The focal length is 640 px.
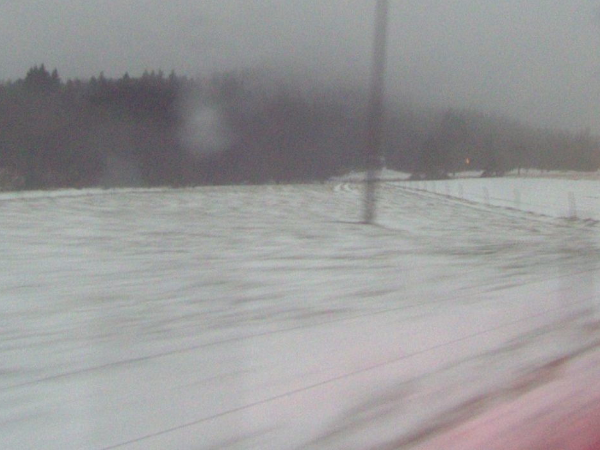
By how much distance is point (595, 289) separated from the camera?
33.5 ft

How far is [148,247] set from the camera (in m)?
16.6

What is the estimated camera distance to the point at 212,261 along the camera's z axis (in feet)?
45.5

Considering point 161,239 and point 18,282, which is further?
point 161,239

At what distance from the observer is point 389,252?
49.6ft

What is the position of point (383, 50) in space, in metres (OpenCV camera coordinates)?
(3.40, -6.94, 26.29)

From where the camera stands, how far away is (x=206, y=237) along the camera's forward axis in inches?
775

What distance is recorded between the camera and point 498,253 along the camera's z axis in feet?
48.1

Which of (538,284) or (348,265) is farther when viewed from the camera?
(348,265)

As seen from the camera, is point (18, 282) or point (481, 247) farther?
point (481, 247)

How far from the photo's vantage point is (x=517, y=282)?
10.0 meters

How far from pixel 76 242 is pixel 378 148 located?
13336 millimetres

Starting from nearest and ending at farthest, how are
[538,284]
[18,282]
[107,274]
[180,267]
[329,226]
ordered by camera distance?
1. [538,284]
2. [18,282]
3. [107,274]
4. [180,267]
5. [329,226]

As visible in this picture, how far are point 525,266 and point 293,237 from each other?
8199mm

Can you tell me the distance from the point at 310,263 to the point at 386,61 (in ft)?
50.4

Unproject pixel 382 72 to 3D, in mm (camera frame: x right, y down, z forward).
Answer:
(3378, -6073, 26373)

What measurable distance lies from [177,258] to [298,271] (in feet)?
12.1

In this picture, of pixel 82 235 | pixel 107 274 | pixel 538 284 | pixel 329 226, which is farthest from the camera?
pixel 329 226

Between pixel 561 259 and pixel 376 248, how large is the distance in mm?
4536

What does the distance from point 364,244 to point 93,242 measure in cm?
758

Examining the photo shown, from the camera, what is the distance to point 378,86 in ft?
86.6

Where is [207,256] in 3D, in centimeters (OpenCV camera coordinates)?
(-213, 68, 1446)

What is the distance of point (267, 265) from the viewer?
43.4ft
